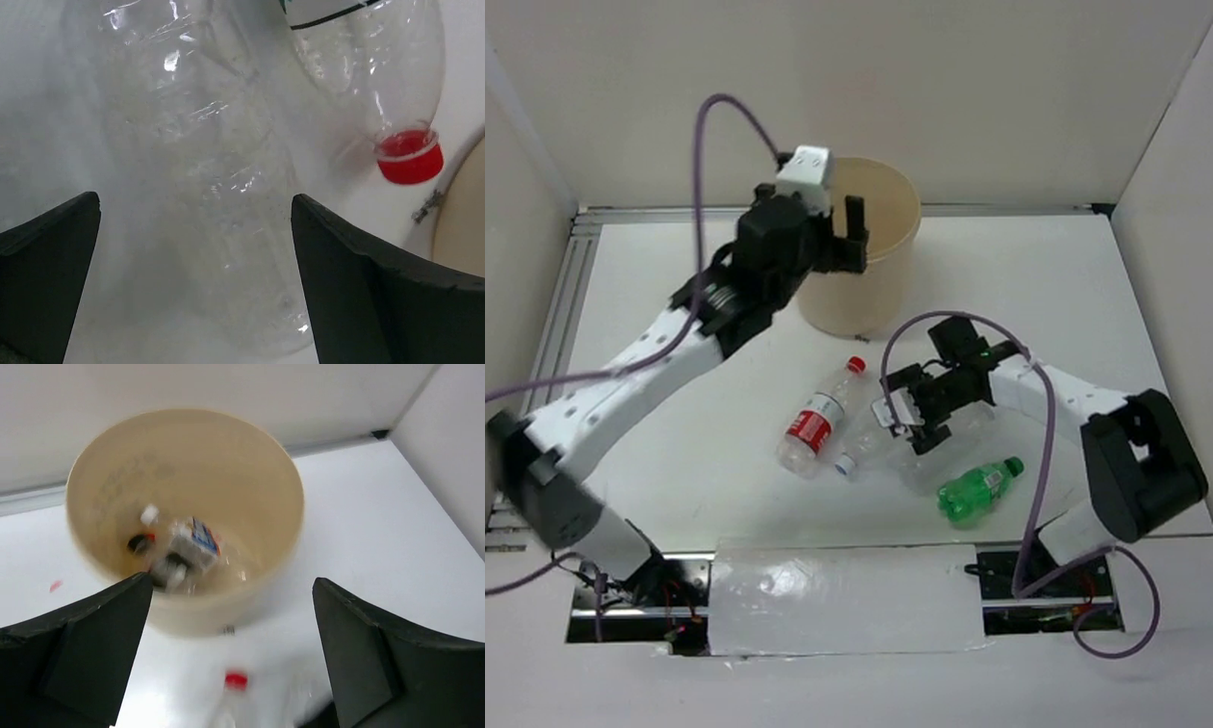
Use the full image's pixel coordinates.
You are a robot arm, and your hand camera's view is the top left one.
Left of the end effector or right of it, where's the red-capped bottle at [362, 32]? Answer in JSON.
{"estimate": "right"}
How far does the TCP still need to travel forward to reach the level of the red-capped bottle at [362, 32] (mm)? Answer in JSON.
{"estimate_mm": 60}
